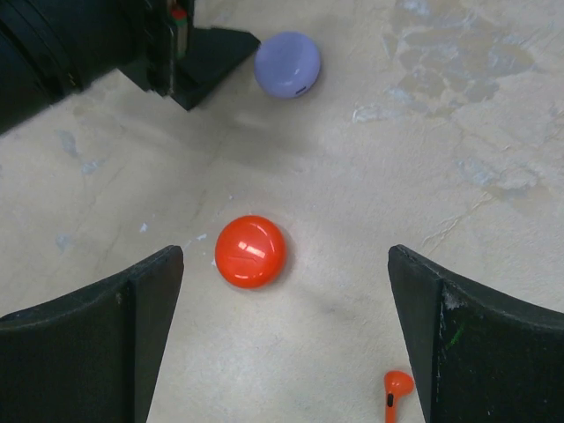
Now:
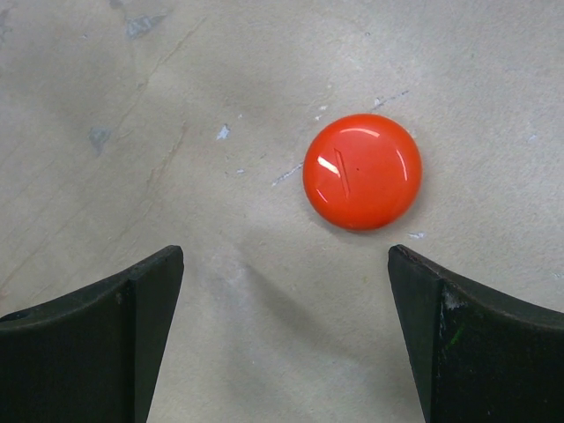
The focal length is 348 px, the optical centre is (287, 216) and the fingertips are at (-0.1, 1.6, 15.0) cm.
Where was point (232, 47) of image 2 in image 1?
[146, 174]
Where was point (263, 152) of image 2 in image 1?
[168, 236]
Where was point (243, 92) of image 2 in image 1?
[154, 200]
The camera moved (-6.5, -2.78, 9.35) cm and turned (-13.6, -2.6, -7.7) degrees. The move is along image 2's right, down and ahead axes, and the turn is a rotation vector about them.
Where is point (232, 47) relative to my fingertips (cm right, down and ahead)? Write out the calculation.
In image 1: (146, 174)
Lens distortion: small
Without the rotation = (146, 174) rotated by (13.6, 2.6, 7.7) degrees = (168, 69)
Shift in x = 168 − 232 = -64 px
Pixels from centre = 168 − 287 = -119 px
Depth = (focal length × move right − pixels from centre × move ahead) / shift = (348 × (-6.5) − (-119) × 9.35) / (-64) = (-2262 − (-1112.65)) / (-64) = -1149.35 / (-64) = 18.0 cm
Right of the camera = (x − centre x) × depth / focal length = (232 − 287) × 18.0 / 348 = -2.8 cm
Down from the camera = (y − centre y) × depth / focal length = (47 − 216) × 18.0 / 348 = -8.7 cm
Offset = (right, down, depth) − fingertips = (-2.8, -8.7, 18.0) − (-0.1, 1.6, 15.0) = (-2.7, -10.3, 3.0) cm
Between the fingers? no
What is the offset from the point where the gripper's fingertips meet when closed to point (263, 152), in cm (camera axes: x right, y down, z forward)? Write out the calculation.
In image 1: (168, 236)
Lens distortion: small
Without the rotation = (168, 236) rotated by (13.6, 2.6, 7.7) degrees = (187, 138)
Shift in x = 187 − 263 = -76 px
Pixels from centre = 187 − 287 = -100 px
Depth = (focal length × move right − pixels from centre × move ahead) / shift = (348 × (-6.5) − (-100) × 9.35) / (-76) = (-2262 − (-935)) / (-76) = -1327 / (-76) = 17.5 cm
Right of the camera = (x − centre x) × depth / focal length = (263 − 287) × 17.5 / 348 = -1.2 cm
Down from the camera = (y − centre y) × depth / focal length = (152 − 216) × 17.5 / 348 = -3.2 cm
Offset = (right, down, depth) − fingertips = (-1.2, -3.2, 17.5) − (-0.1, 1.6, 15.0) = (-1.1, -4.8, 2.5) cm
Between the fingers? no
